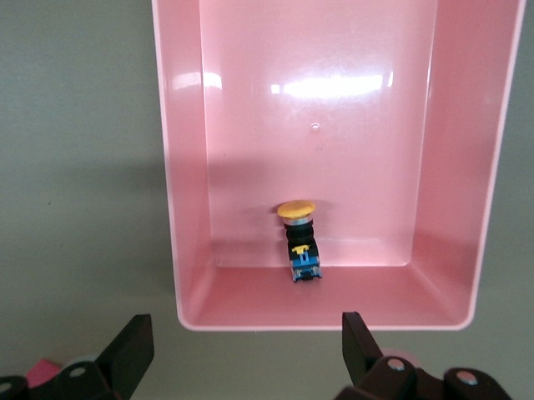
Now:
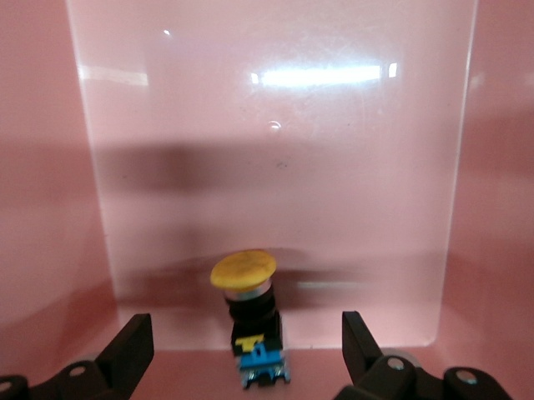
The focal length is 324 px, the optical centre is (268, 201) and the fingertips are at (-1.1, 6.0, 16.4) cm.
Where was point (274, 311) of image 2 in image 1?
[313, 234]
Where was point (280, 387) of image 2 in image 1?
[316, 282]
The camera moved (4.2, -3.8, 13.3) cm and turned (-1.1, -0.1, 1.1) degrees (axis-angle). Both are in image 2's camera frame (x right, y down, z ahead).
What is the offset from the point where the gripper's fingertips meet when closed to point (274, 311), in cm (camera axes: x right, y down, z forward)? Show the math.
Same point in image 1: (313, 234)
Lens distortion: small
With the camera's turn undone = (313, 234) rotated by (1.1, 0.1, -1.1) degrees = (314, 227)
Shift in y = 227 - 311 = -84 px
Pixels from centre = 227 - 201 = 26 px
Depth = (focal length × move down - pixels from centre × move ahead) / shift = (324 × (-3.8) - 26 × 13.3) / (-84) = (-1231.2 - 345.8) / (-84) = -1577 / (-84) = 18.8 cm
Right of the camera = (x - centre x) × depth / focal length = (274 - 268) × 18.8 / 324 = 0.3 cm
Down from the camera = (y - centre y) × depth / focal length = (311 - 201) × 18.8 / 324 = 6.4 cm
From the fingertips = (right, down, depth) - fingertips = (0.3, 6.4, 18.8) - (-1.1, 6.0, 16.4) = (1.4, 0.4, 2.4) cm
Between the fingers? no
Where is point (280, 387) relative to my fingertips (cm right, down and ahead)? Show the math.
Same point in image 1: (316, 282)
Lens distortion: small
With the camera's turn undone = (316, 282) rotated by (1.1, 0.1, -1.1) degrees = (318, 275)
Shift in y = 275 - 387 = -112 px
Pixels from centre = 275 - 201 = 74 px
Depth = (focal length × move down - pixels from centre × move ahead) / shift = (324 × (-3.8) - 74 × 13.3) / (-112) = (-1231.2 - 984.2) / (-112) = -2215.4 / (-112) = 19.8 cm
Right of the camera ≈ 0.7 cm
Down from the camera ≈ 11.6 cm
From the fingertips = (right, down, depth) - fingertips = (0.7, 11.6, 19.8) - (-1.1, 6.0, 16.4) = (1.8, 5.6, 3.4) cm
Between the fingers? no
